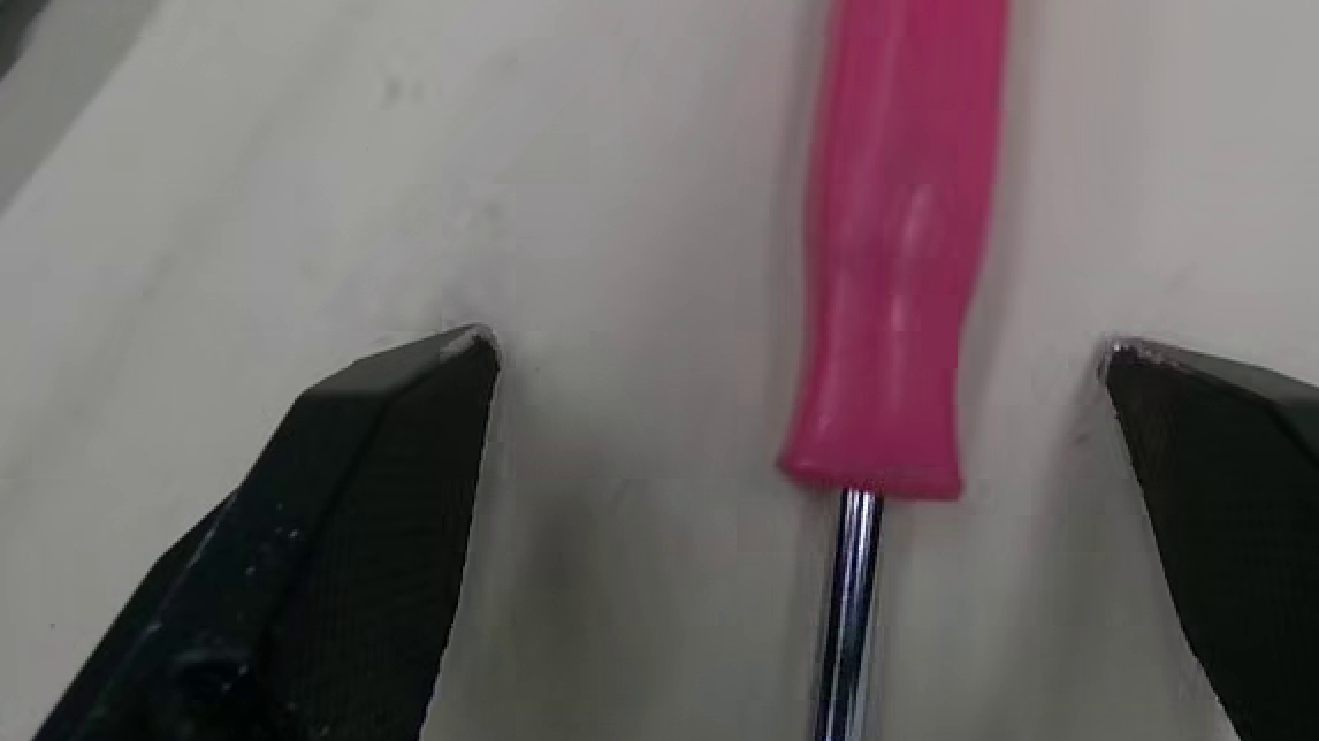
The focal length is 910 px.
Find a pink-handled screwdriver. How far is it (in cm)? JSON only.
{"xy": [910, 134], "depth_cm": 9.3}
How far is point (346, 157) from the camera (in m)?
0.11
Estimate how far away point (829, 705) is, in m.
0.09
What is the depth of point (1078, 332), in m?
0.10
